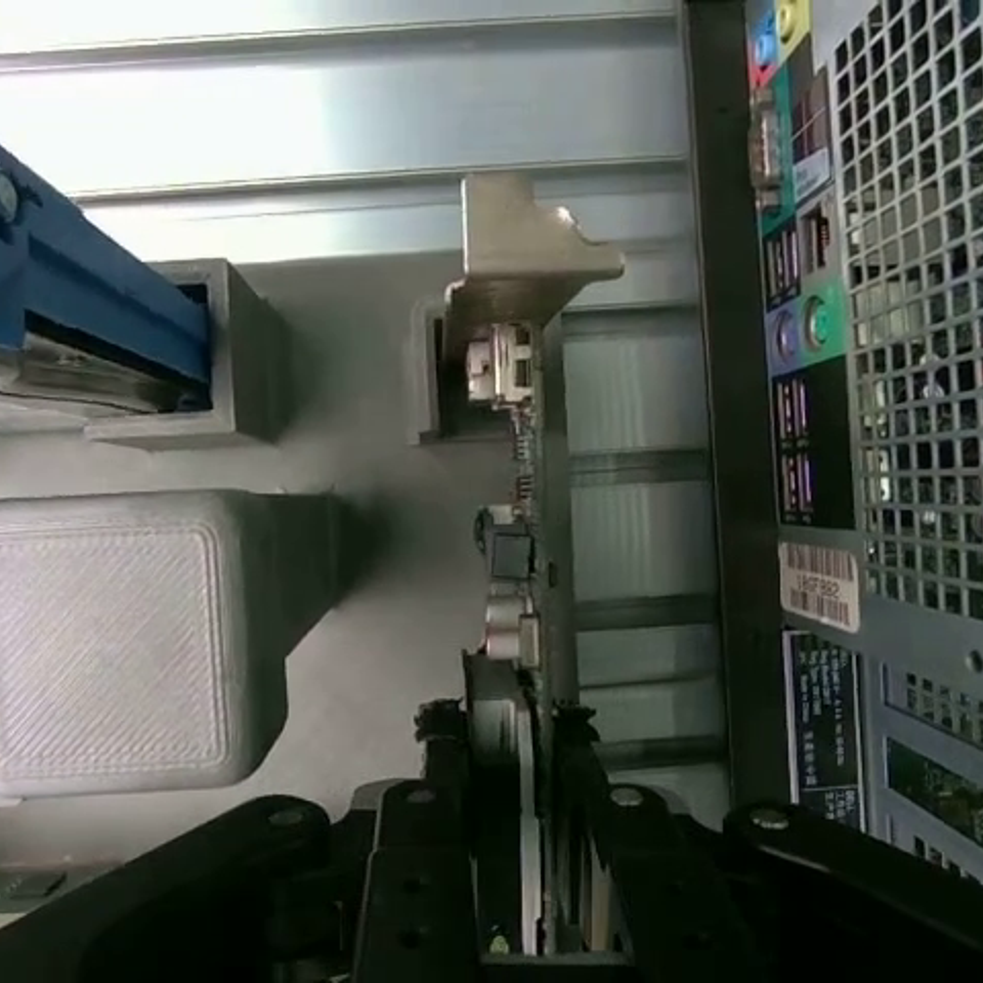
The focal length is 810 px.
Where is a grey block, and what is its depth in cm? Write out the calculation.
Location: (103, 633)
Edges: (144, 494), (158, 789)
Apparent size = √((158 − 144)² + (789 − 494)²) = 295 px
Physical size ≈ 2.8 cm
Distance from the camera = focal length × physical size ÷ apparent size = 810 × 2.8 ÷ 295 = 7.7 cm
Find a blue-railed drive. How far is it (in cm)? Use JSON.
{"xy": [3, 244], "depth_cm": 9.3}
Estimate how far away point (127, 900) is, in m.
0.083
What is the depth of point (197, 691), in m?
0.076
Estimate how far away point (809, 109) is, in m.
0.171
